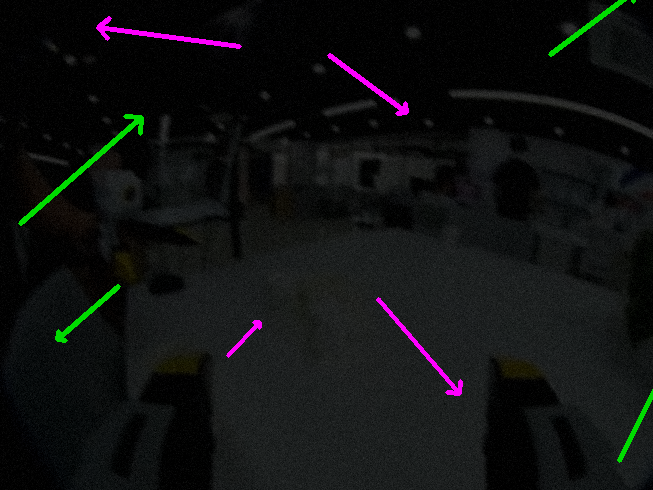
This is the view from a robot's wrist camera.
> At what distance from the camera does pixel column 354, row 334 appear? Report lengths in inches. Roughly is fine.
Around 12 in.
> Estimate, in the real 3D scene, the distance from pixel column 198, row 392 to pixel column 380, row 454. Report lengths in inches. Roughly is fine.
It comes to 6 in.
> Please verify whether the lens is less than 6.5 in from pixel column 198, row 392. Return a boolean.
true
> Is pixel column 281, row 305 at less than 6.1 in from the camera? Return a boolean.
false
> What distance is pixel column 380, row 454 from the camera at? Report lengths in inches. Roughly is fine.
5 in, roughly.
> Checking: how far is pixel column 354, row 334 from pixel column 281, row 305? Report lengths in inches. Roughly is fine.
5 in
